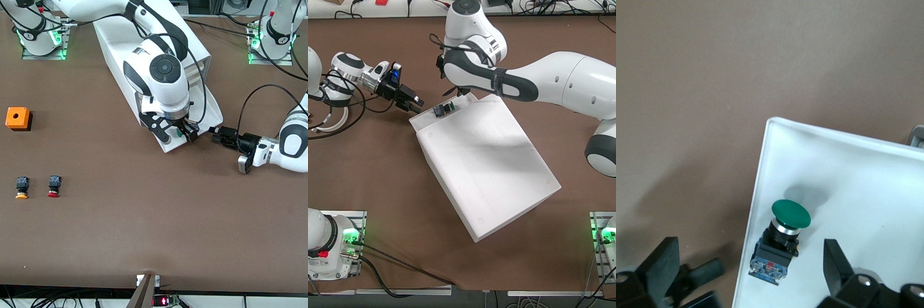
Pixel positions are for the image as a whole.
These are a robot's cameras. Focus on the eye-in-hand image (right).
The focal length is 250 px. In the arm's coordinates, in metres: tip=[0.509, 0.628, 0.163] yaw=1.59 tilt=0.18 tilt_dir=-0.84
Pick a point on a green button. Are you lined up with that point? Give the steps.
Green button: at (781, 241)
Going straight down, the gripper lands at: (770, 192)
Gap right in the picture ≈ 0.013 m
Gap up in the picture ≈ -0.039 m
Picture right, in the arm's axes = (cos(yaw), sin(yaw)) = (cos(1.59), sin(1.59)) = (-0.019, 1.000)
Picture up, in the arm's axes = (-sin(yaw), cos(yaw)) = (-1.000, -0.019)
Move = gap right × picture right + gap up × picture up = 0.013 × (-0.019, 1.000) + (-0.039) × (-1.000, -0.019) = (0.039, 0.014) m
Goal = tip + move = (0.509, 0.628) + (0.039, 0.014) = (0.548, 0.642) m
Length of the move = √(0.039² + 0.014²) = 0.041 m
Lined up (within 0.02 m)? 0.041 ≥ 0.02, so no
